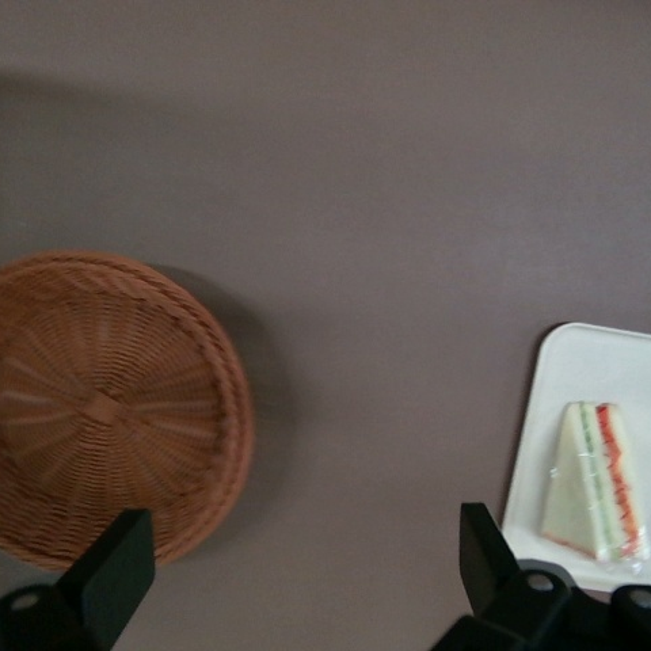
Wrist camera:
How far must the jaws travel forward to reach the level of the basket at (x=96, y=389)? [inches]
12.7 in

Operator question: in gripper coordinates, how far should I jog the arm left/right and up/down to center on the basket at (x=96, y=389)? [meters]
0.253 m to the left, 0.055 m down

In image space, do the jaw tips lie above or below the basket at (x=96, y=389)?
below

